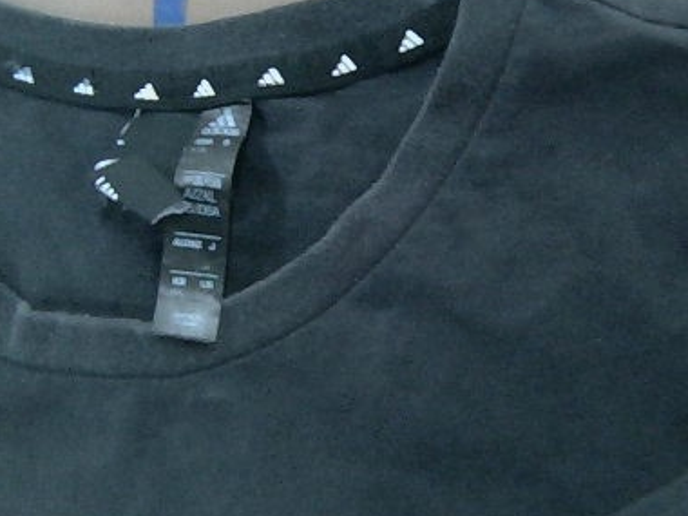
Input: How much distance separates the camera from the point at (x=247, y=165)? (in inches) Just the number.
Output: 8.7
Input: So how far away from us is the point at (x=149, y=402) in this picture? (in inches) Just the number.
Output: 8.7
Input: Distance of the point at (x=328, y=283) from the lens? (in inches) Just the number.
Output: 8.3
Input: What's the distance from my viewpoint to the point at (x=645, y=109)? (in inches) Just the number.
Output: 7.6
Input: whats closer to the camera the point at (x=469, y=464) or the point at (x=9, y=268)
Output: point at (x=469, y=464)
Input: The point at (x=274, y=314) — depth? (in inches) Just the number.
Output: 8.4
